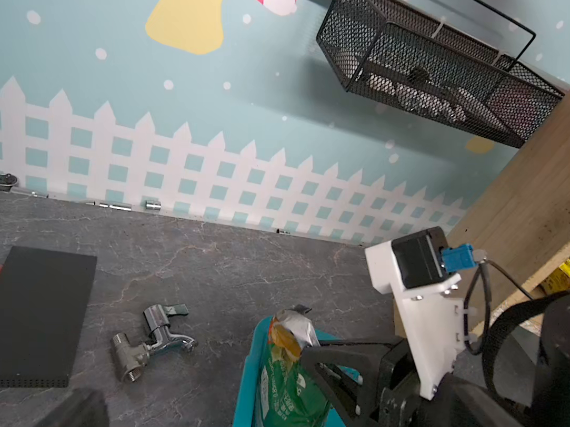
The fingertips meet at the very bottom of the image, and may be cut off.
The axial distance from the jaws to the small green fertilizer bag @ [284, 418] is 12.4 centimeters.
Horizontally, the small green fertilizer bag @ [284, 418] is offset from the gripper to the right.
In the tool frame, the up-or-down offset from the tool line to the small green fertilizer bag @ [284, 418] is 18.4 centimeters down.
